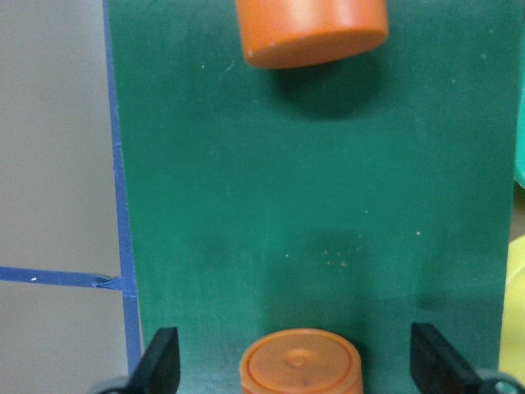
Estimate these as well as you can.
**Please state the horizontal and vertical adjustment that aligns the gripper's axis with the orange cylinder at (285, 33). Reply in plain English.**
Aligning the claw with the orange cylinder at (285, 33) in the gripper's frame takes 0.2 in to the left and 4.3 in up.

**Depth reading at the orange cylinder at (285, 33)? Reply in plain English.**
By my estimate, the orange cylinder at (285, 33) is 4.1 in from the camera.

